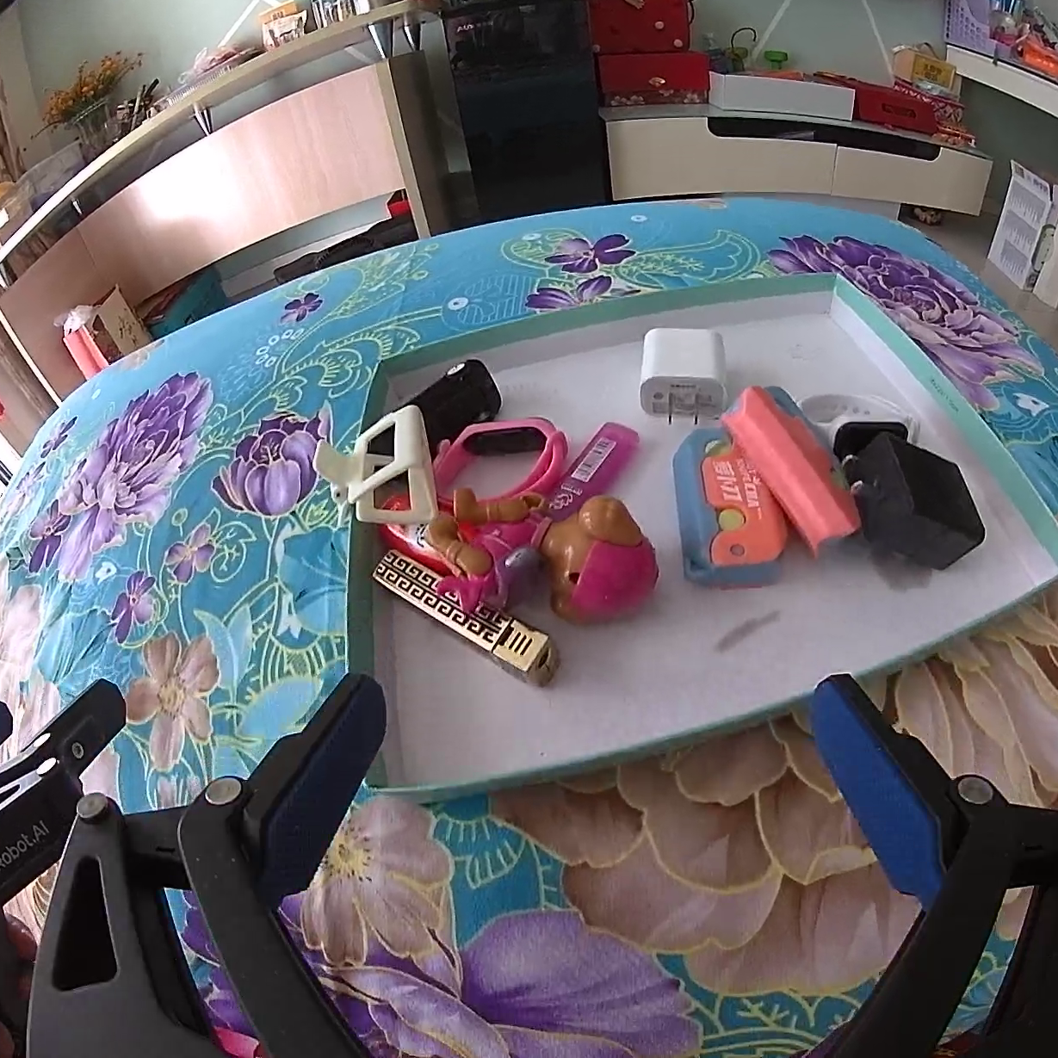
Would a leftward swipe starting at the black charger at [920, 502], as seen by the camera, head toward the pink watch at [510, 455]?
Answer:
yes
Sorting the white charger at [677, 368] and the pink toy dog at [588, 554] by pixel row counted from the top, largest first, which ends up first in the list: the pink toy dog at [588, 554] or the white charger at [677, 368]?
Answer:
the pink toy dog
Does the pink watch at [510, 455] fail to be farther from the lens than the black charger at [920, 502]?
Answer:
no
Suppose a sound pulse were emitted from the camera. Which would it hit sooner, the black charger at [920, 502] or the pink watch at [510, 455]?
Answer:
the black charger
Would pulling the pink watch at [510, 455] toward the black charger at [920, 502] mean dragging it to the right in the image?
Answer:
yes
